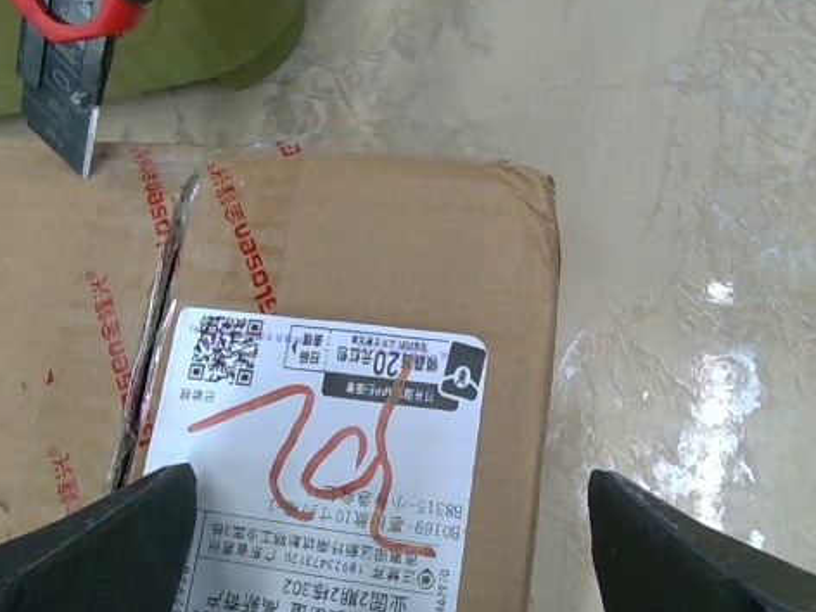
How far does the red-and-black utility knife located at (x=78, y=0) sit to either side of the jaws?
0.072 meters to the left, more or less.
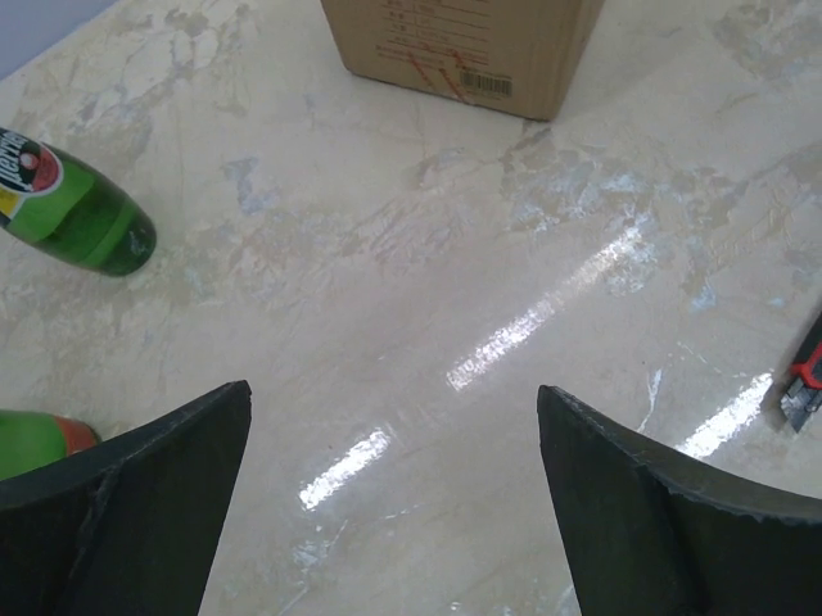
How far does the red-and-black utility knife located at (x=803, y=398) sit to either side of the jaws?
0.249 meters to the right, more or less.
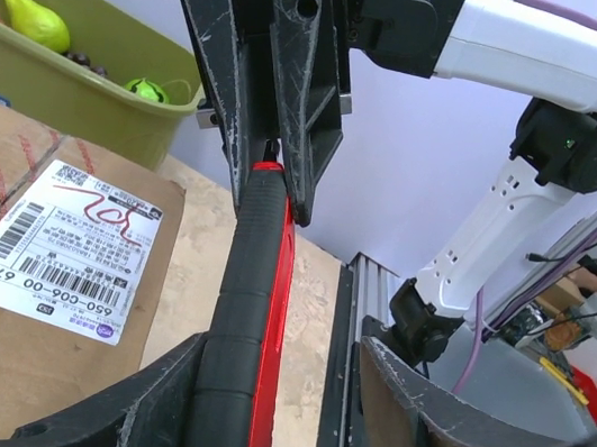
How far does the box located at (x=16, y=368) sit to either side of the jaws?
0.112 meters to the left, more or less.
